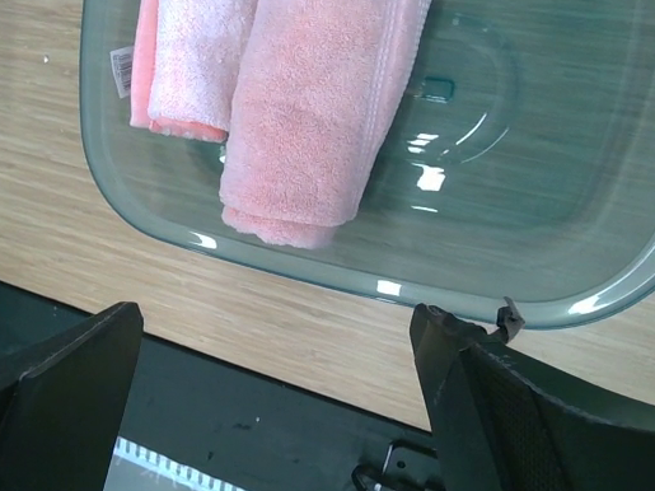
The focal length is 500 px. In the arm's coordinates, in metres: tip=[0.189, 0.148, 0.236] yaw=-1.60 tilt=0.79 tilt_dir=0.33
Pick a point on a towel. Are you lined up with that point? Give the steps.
Towel: at (330, 52)
Where the gripper would land if lowered vertically: (385, 234)
Error right in the image ≈ -0.019 m
Error up in the image ≈ 0.106 m
Image right, in the arm's axes = (cos(yaw), sin(yaw)) = (cos(-1.60), sin(-1.60)) = (-0.029, -1.000)
Image up, in the arm's axes = (-sin(yaw), cos(yaw)) = (1.000, -0.029)
Move = error right × image right + error up × image up = -0.019 × (-0.029, -1.000) + 0.106 × (1.000, -0.029) = (0.107, 0.016) m
New position = tip + move = (0.189, 0.148) + (0.107, 0.016) = (0.296, 0.164) m
Distance to move = √(0.107² + 0.016²) = 0.108 m
Lined up (within 0.02 m)? 0.108 ≥ 0.02, so no
